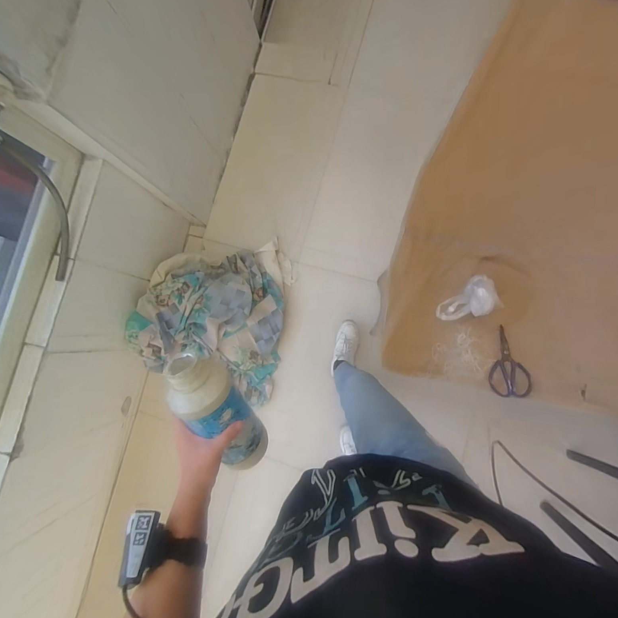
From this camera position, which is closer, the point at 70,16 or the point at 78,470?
the point at 70,16

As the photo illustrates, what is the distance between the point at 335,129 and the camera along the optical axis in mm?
1371

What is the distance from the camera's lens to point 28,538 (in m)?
0.920

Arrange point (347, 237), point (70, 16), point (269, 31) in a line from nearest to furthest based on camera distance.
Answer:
point (70, 16), point (347, 237), point (269, 31)

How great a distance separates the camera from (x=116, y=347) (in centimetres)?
111.6

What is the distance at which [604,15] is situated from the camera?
475 millimetres

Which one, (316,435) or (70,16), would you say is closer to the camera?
(70,16)

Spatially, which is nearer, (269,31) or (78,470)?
(78,470)

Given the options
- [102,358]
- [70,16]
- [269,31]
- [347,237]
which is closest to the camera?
[70,16]

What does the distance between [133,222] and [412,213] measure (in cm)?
88.6

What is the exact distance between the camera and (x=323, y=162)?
1367 millimetres

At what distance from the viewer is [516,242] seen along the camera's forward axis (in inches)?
33.23

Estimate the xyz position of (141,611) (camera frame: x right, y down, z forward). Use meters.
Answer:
(-0.175, 0.315, 0.324)

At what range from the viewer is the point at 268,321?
120.4 centimetres

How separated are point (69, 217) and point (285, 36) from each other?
1286 mm

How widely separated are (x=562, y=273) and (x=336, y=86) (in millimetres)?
1158

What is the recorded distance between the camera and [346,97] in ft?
4.472

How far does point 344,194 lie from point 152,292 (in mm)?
866

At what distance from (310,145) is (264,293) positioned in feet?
2.279

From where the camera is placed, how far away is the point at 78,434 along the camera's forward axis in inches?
40.75

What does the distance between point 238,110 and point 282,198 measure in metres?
0.446

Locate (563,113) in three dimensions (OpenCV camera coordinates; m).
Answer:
(0.483, -0.373, 0.613)

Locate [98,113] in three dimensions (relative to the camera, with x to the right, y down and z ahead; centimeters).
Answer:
(-55.0, -50.7, 79.2)
